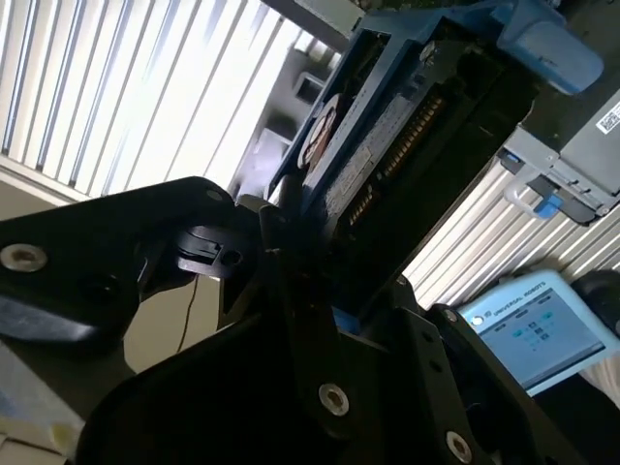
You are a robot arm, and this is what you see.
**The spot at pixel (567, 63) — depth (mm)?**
About 82 millimeters

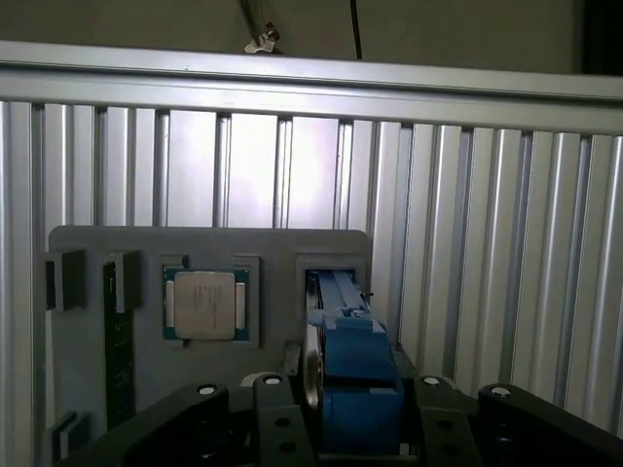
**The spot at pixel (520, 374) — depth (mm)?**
About 261 millimeters

